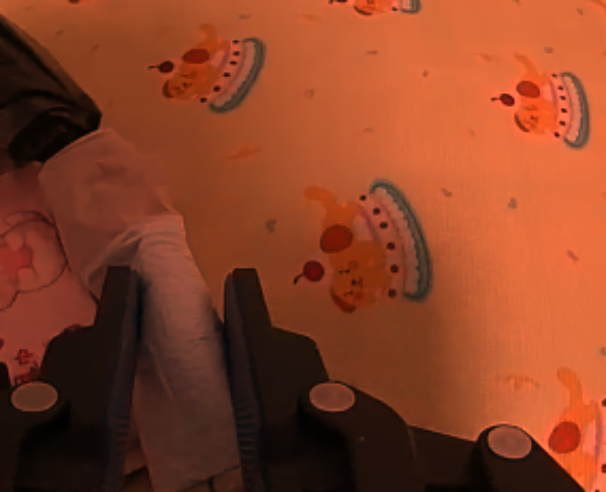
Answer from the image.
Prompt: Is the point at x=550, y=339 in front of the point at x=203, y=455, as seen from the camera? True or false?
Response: false

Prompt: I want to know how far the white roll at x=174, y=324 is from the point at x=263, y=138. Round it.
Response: around 8 centimeters

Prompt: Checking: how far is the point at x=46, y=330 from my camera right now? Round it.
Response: around 13 centimeters

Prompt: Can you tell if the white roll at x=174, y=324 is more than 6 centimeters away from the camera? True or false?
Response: true

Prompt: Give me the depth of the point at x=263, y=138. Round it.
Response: around 17 centimeters

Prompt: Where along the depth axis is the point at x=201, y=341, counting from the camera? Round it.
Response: around 11 centimeters

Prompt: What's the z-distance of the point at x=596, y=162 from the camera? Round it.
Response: around 17 centimeters

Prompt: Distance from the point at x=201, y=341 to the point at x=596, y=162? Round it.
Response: around 14 centimeters

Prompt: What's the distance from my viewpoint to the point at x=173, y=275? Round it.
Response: around 12 centimeters

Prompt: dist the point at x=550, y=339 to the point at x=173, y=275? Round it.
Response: around 10 centimeters

